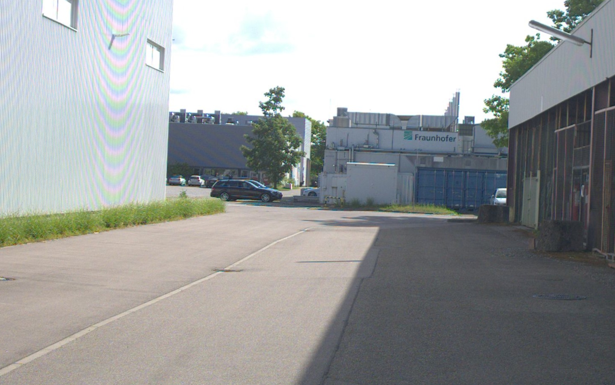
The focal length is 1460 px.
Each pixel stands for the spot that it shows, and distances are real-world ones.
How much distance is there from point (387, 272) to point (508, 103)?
154 ft

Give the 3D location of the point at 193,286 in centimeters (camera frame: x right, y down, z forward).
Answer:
(-166, 137, 2133)

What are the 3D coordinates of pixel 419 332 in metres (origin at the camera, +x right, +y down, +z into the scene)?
(1.15, 1.42, 14.92)

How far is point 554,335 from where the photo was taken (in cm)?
1507

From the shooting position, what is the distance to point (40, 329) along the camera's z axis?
47.6 ft

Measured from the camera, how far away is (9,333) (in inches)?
548

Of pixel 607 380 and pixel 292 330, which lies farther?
pixel 292 330

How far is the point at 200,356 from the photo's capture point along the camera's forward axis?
41.8 ft

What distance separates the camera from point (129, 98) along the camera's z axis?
164ft

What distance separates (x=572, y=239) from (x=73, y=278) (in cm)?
1571

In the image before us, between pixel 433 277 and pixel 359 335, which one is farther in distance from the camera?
pixel 433 277

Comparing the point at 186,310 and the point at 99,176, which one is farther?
the point at 99,176

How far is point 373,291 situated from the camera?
20188 millimetres

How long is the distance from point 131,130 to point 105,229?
16207 mm

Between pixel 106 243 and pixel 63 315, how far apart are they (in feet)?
48.7

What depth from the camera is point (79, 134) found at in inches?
1689

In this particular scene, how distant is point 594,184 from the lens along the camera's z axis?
4106cm

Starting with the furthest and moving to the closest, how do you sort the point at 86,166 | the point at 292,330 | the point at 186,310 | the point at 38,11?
the point at 86,166, the point at 38,11, the point at 186,310, the point at 292,330

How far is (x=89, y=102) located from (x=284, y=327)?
30.0 m

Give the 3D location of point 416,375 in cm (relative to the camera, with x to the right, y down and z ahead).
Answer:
(87, 145, 1165)

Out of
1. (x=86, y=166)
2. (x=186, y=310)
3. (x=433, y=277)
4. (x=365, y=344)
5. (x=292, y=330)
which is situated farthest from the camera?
(x=86, y=166)

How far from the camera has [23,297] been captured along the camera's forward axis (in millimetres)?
17581

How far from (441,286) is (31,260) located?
277 inches
